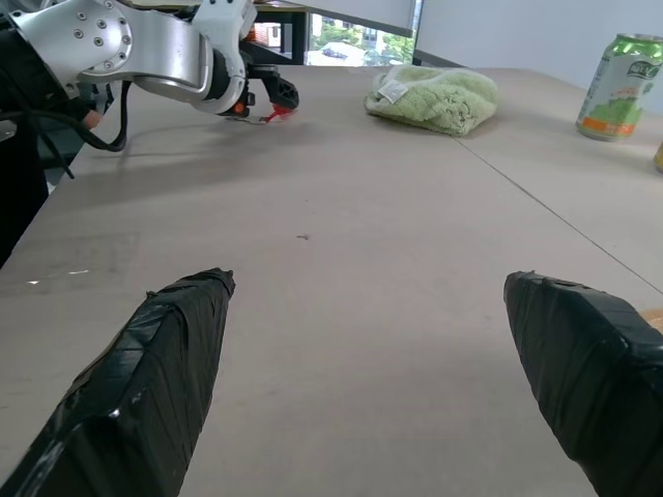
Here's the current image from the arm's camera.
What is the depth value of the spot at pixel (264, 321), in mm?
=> 213 mm
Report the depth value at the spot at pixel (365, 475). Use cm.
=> 15.1 cm
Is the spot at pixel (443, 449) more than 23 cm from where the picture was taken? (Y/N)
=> N
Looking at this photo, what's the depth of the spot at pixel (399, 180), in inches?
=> 14.2 in
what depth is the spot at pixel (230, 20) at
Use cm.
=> 36.2 cm
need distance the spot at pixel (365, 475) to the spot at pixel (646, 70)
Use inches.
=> 20.0 in
